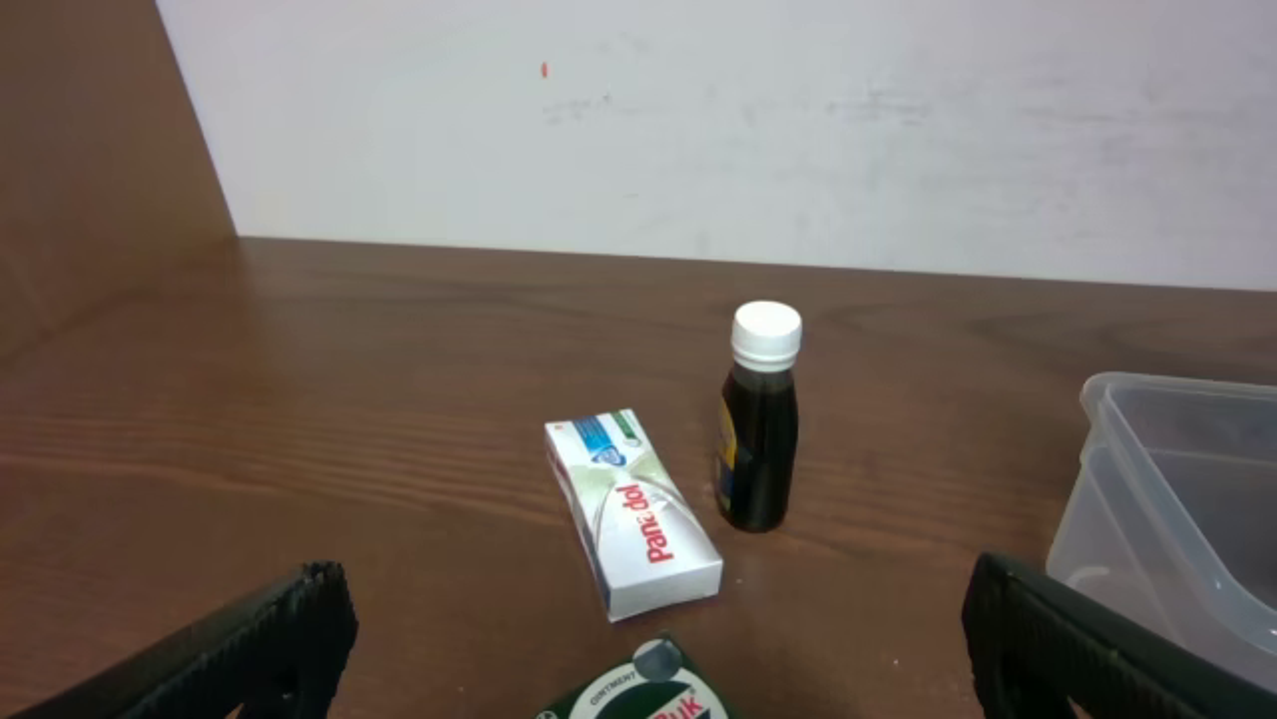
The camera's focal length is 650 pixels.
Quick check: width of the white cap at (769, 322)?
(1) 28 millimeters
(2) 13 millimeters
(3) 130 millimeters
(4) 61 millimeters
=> 1
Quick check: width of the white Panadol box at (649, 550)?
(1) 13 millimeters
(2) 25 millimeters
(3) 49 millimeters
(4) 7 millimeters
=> 3
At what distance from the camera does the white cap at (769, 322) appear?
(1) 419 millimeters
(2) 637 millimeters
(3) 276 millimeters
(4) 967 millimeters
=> 3
